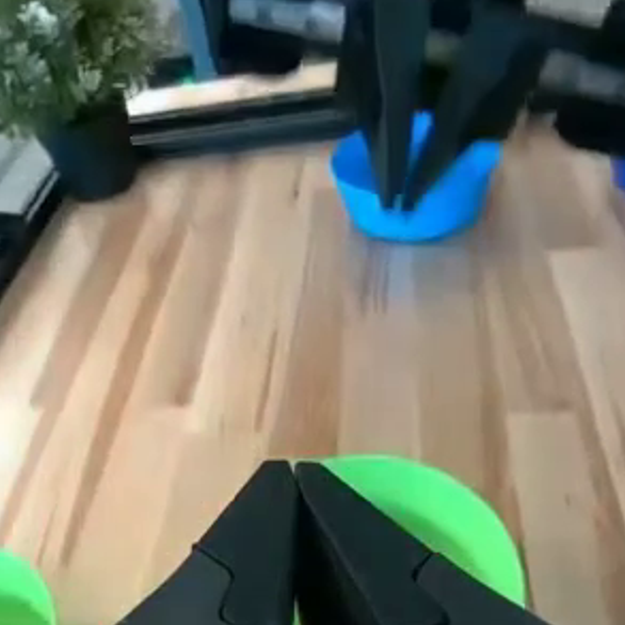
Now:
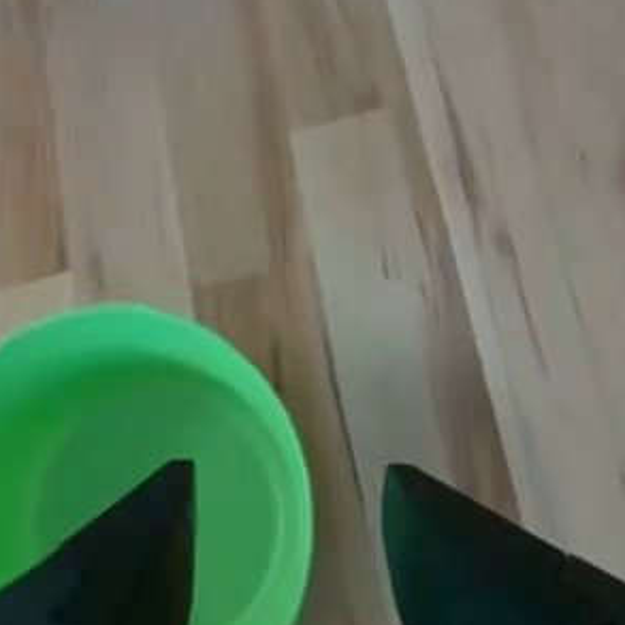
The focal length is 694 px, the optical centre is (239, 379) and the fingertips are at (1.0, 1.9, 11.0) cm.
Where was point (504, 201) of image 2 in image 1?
out of view
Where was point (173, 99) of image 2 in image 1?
[426, 380]
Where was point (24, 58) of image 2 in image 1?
[328, 341]
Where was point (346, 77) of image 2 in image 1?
[546, 391]
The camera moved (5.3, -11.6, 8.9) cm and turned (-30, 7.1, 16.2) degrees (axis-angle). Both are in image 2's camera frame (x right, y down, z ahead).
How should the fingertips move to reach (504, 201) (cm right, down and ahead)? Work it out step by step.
Same point in image 1: out of view, so can't triangulate
Depth by eye ≈ 22.2 cm
Right of the camera = (x - centre x) * depth / focal length = (504 - 239) * 22.2 / 694 = 8.5 cm
Down from the camera = (y - centre y) * depth / focal length = (201 - 379) * 22.2 / 694 = -5.7 cm
Offset = (right, down, depth) - fingertips = (8.5, -5.7, 22.2) - (1.0, 1.9, 11.0) = (7.5, -7.6, 11.2) cm
Between the fingers? no
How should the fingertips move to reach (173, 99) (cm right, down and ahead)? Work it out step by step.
Same point in image 1: (426, 380)
Lens distortion: small
Without the rotation = (426, 380) rotated by (30, -7.1, -16.2) degrees = (294, -62)
Disparity in y = -62 - 99 = -161 px
Pixels from centre = -62 - 379 = -441 px
Depth = (focal length * move down - pixels from centre * move ahead) / disparity = (694 * (-11.6) - (-441) * 8.9) / (-161) = (-8050.4 - (-3924.9)) / (-161) = -4125.5 / (-161) = 25.6 cm
Right of the camera = (x - centre x) * depth / focal length = (173 - 239) * 25.6 / 694 = -2.4 cm
Down from the camera = (y - centre y) * depth / focal length = (99 - 379) * 25.6 / 694 = -10.3 cm
Offset = (right, down, depth) - fingertips = (-2.4, -10.3, 25.6) - (1.0, 1.9, 11.0) = (-3.4, -12.2, 14.6) cm
Between the fingers? no
